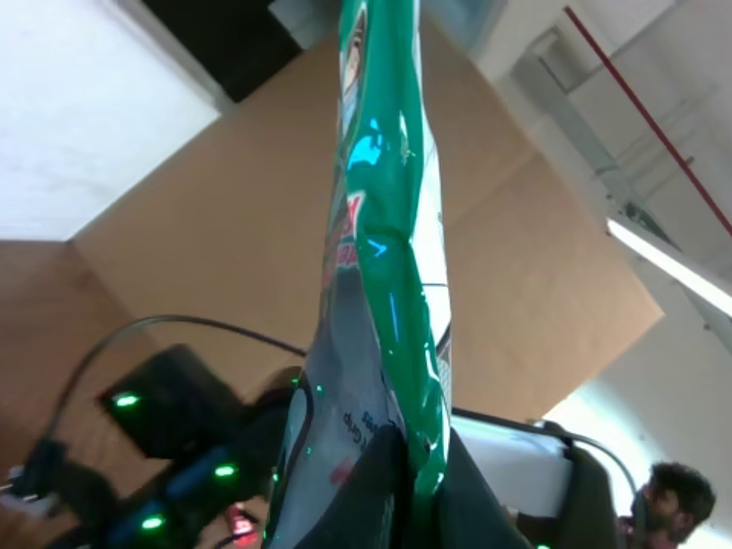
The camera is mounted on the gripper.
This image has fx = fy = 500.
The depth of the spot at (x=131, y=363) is 29.1 in.
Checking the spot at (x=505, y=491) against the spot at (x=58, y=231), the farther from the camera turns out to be the spot at (x=58, y=231).
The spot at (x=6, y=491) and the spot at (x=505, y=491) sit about 14.2 in from each other.
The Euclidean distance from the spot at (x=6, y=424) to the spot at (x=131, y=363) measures 8.9 in.
